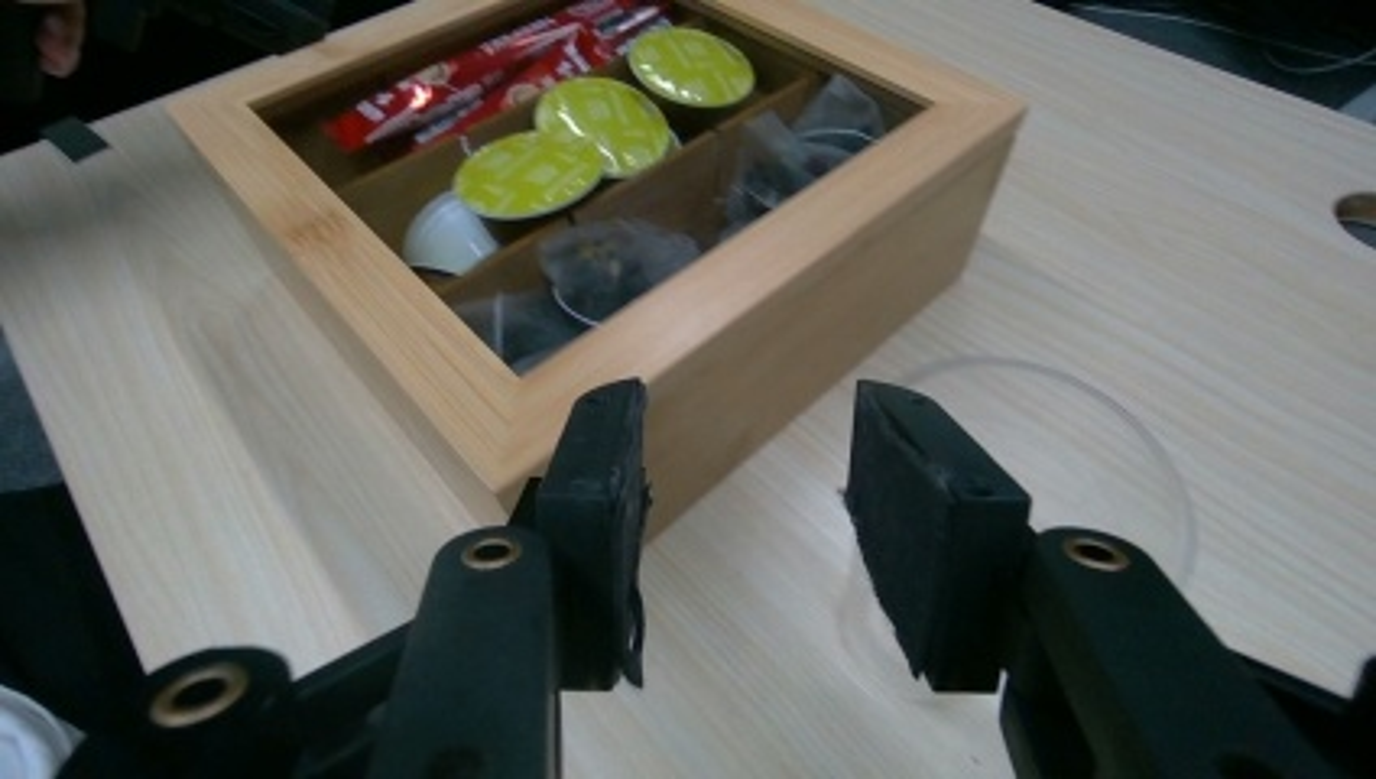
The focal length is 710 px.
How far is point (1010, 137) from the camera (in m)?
0.26
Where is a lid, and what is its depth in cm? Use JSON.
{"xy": [689, 66], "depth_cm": 29.4}
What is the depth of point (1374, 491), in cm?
25.3
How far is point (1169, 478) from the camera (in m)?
0.26
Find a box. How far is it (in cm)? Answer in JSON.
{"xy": [748, 332], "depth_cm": 20.5}
